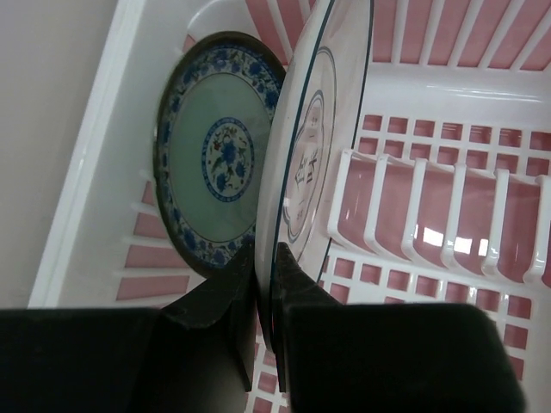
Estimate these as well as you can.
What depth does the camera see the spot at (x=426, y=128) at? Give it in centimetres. 26.0 cm.
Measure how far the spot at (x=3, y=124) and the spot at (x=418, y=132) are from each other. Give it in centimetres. 37.9 cm.
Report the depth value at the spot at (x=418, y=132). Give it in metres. 0.261 m.
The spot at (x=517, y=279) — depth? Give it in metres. 0.210 m.
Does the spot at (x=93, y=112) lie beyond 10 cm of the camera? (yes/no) Yes.
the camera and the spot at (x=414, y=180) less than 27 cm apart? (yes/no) Yes.
